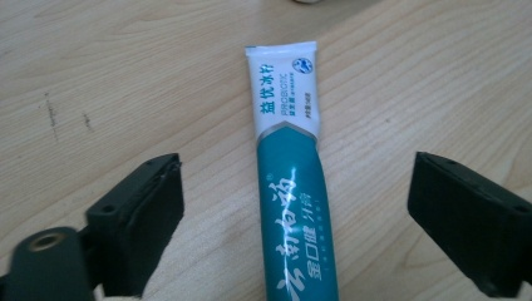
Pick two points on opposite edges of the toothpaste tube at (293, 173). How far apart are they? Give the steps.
True span ≈ 3.2 cm
Opposite edges: (259, 176), (321, 171)
Span in the image = √((321 - 259)² + (176 - 171)²) = 62 px
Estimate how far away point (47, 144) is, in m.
0.173
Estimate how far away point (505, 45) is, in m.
0.176
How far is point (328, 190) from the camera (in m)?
0.150
